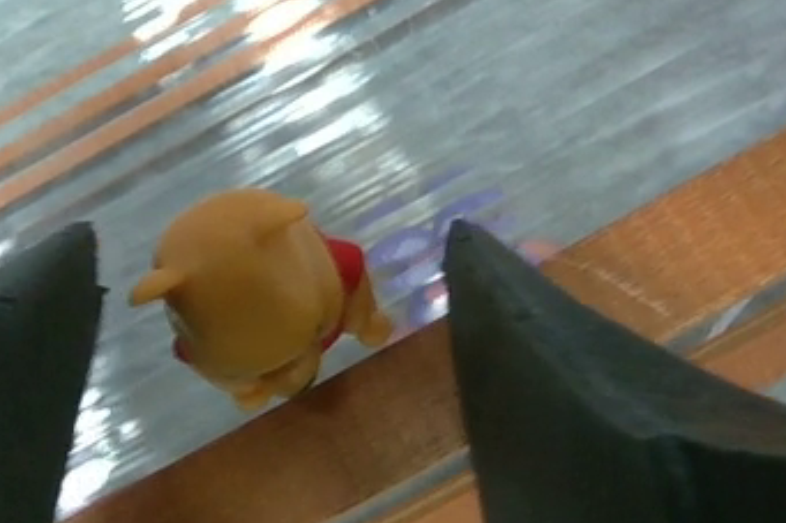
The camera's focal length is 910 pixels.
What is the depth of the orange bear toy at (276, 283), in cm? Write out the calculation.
Real size ≈ 2.7 cm
Opposite edges: (193, 367), (325, 235)
Size in the image = √((325 - 193)² + (367 - 235)²) = 187 px
Depth = focal length · real size / size in the image = 910 · 2.7 / 187 = 13.1 cm
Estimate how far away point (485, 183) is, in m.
0.306
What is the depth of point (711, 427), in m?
0.069
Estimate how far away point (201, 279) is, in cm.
12.4
